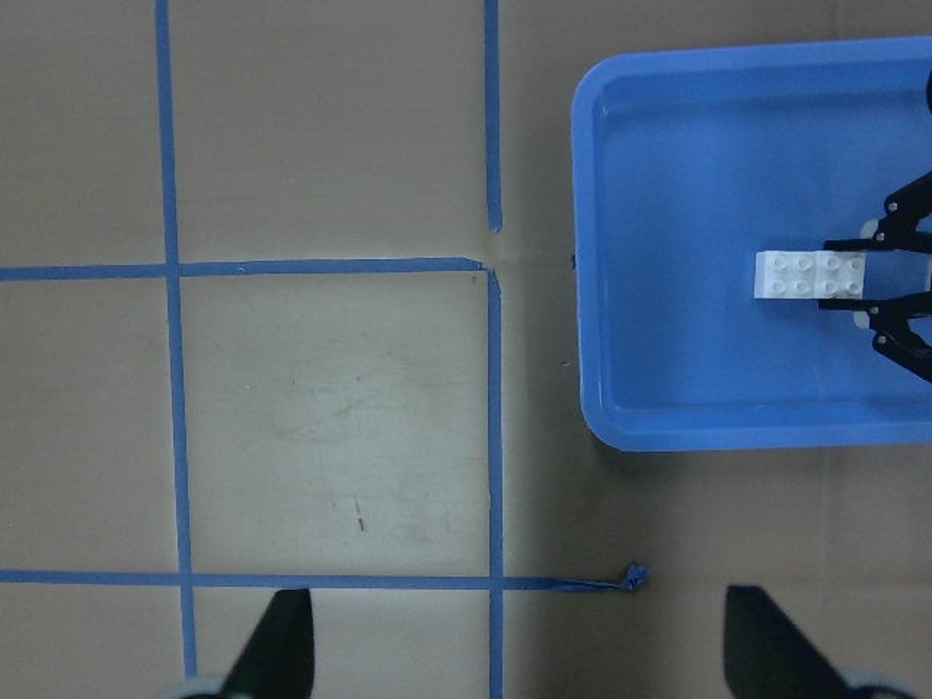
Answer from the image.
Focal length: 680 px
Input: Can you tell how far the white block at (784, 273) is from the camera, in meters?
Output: Estimated at 0.458 meters.
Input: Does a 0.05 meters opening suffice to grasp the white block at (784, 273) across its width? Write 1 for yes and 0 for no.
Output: 1
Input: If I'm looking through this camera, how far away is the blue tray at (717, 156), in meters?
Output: Estimated at 0.471 meters.
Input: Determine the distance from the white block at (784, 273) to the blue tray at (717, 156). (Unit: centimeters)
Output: About 9.3 centimeters apart.
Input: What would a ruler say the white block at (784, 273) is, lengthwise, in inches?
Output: Roughly 2.7 inches at its longest.
